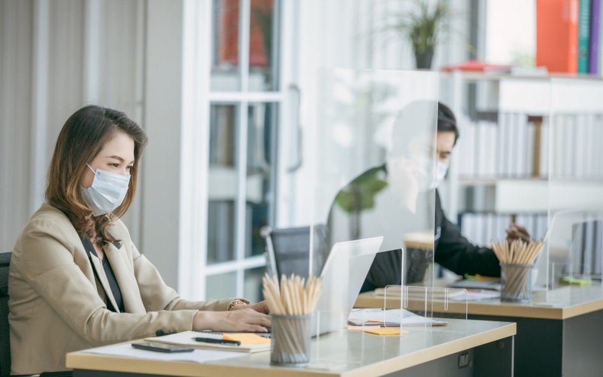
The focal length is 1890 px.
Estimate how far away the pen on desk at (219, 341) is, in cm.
424.5
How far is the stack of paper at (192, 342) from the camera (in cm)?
425.3
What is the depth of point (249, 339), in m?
4.28
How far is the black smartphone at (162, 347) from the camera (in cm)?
419.4
